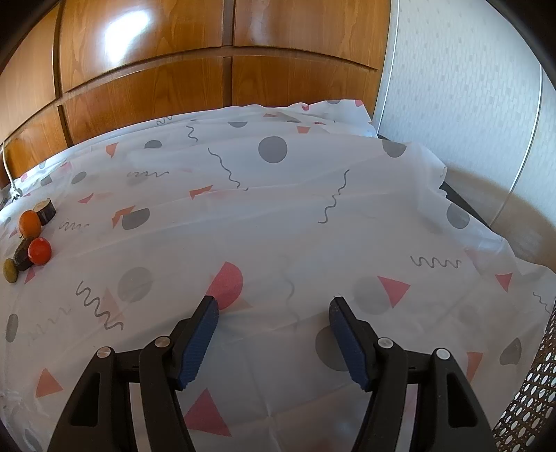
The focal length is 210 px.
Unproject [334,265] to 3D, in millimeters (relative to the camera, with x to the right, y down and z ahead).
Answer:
(44, 16, 148)

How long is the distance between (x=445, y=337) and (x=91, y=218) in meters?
0.34

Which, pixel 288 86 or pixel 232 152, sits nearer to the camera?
pixel 232 152

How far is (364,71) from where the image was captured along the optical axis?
1.225 feet

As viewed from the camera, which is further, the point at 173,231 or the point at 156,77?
the point at 156,77

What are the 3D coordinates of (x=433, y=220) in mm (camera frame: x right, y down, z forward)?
(179, -25, 188)

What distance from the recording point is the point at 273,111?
37.7 centimetres

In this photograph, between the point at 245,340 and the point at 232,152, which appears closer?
the point at 245,340

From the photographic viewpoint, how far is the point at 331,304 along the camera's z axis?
11.6 cm

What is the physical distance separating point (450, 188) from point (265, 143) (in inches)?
14.02

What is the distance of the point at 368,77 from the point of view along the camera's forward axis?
15.19 inches

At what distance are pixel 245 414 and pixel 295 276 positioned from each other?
0.09 m

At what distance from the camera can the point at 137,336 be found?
0.10 metres

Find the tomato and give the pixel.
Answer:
(39, 250)

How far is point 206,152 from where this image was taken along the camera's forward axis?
22.6 centimetres

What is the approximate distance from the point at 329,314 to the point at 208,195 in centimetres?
15.1

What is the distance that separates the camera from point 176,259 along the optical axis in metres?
0.14

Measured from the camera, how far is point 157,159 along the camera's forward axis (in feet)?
0.82
